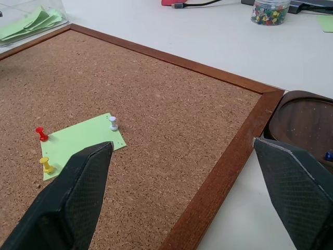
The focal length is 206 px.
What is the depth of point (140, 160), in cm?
17.4
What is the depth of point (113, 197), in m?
0.15
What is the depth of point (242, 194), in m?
0.15
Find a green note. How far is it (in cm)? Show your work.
Location: (84, 142)
Edges: (42, 157), (117, 127)
Span in pixels = √((117 − 42)² + (157 − 127)²) = 81 px
Physical span ≈ 7.2 cm
Distance = focal length × physical span ÷ span in pixels = 206 × 7.2 ÷ 81 = 18.3 cm
